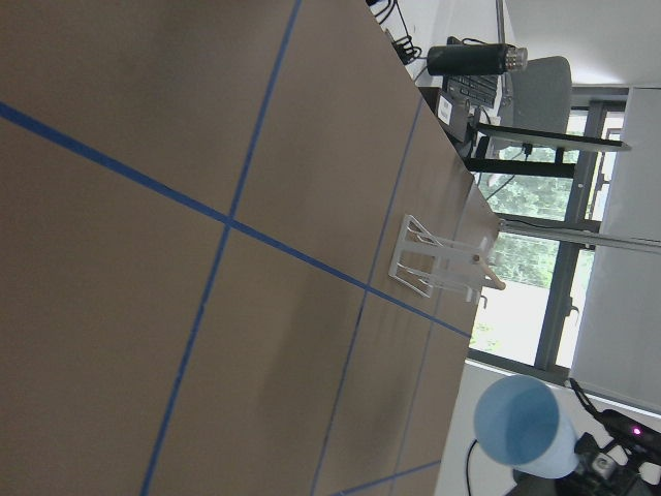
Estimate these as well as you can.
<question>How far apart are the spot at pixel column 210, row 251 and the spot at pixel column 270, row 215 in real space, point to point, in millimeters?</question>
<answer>Approximately 110 millimetres.</answer>
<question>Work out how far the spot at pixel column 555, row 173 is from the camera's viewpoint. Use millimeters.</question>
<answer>I'd say 1328 millimetres.</answer>
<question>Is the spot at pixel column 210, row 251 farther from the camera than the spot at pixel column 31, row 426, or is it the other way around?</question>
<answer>The more distant is the spot at pixel column 210, row 251.</answer>
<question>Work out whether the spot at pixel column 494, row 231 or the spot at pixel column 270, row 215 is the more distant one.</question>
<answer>I'd go with the spot at pixel column 494, row 231.</answer>
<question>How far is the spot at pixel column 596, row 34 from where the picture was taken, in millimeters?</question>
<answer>I'd say 2438 millimetres.</answer>
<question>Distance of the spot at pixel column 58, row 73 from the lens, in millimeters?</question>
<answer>I'd estimate 390 millimetres.</answer>
